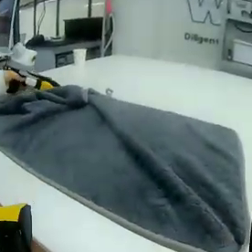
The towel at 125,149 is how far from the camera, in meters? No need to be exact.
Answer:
Somewhere near 0.32 m.
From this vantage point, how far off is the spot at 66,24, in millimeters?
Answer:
I'd say 3407 mm.
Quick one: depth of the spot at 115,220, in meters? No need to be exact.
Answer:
The depth is 0.20 m.
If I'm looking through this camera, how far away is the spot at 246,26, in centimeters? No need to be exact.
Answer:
I'd say 200 cm.
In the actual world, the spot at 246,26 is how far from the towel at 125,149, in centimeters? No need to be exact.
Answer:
Estimated: 273 cm.
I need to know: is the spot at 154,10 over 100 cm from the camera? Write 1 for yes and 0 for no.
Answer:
1
